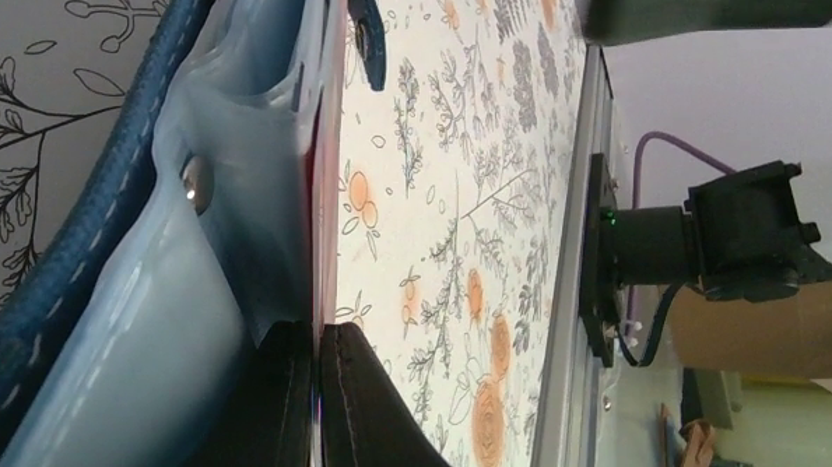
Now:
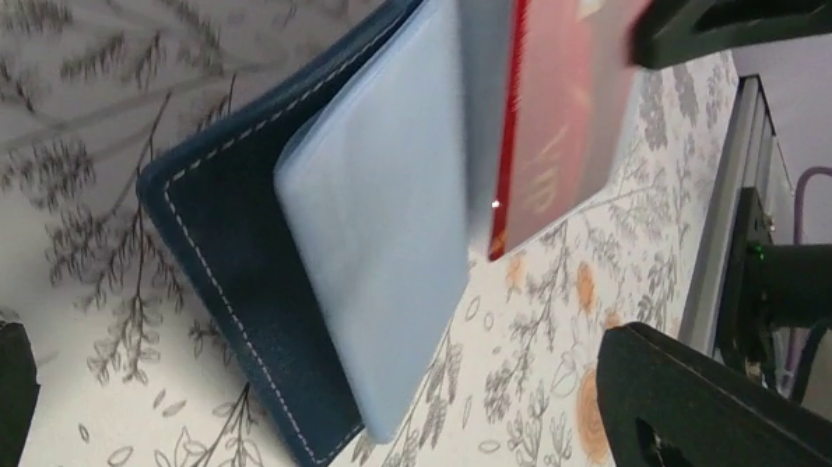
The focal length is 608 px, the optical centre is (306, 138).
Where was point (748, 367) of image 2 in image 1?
[604, 330]
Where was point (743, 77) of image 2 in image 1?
[588, 45]
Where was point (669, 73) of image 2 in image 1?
[535, 48]
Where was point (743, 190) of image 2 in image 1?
[593, 157]
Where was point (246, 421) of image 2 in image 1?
out of view
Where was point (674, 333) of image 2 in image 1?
[548, 314]
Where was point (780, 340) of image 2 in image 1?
[627, 297]
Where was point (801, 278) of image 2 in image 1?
[647, 241]
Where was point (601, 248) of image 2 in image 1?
[487, 248]
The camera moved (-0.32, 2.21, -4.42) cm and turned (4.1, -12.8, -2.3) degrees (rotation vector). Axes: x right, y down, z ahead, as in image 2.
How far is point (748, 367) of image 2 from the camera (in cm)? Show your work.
In image 1: (604, 330)
Lens distortion: small
With the camera's turn undone = (604, 330) rotated by (-4.1, 12.8, 2.3) degrees = (798, 431)
Disparity in y = 431 - 367 = 64 px
Pixels from centre = 431 - 138 = 293 px
Depth = (focal length × move down - pixels from centre × move ahead) / disparity = (608 × 2.21 - 293 × (-4.42)) / 64 = (1343.68 - (-1295.06)) / 64 = 2638.74 / 64 = 41.2 cm
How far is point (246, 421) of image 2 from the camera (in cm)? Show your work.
In image 1: out of view, so can't triangulate
Depth by eye ≈ 14.1 cm
